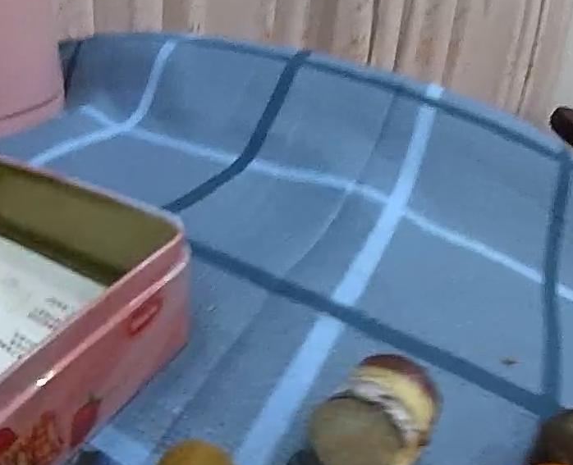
The Euclidean distance from the surface at (234, 301) to the surface at (159, 310) measures 57 mm.
The camera is separated from the surface at (234, 301) by 213 mm.
In the depth comparison of the surface at (348, 68) and the surface at (64, 41), the closer one is the surface at (348, 68).
Of the surface at (219, 120) and the surface at (159, 310), the more remote from the camera is the surface at (219, 120).
